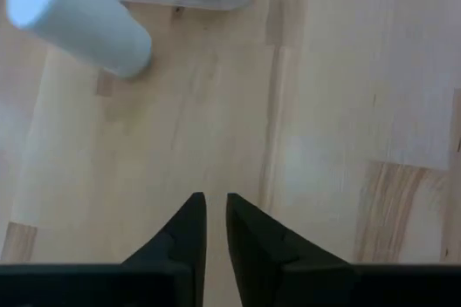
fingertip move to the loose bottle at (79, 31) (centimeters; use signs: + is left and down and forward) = (+7, -7, +6)
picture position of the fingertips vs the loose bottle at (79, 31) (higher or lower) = lower
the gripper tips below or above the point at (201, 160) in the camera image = below
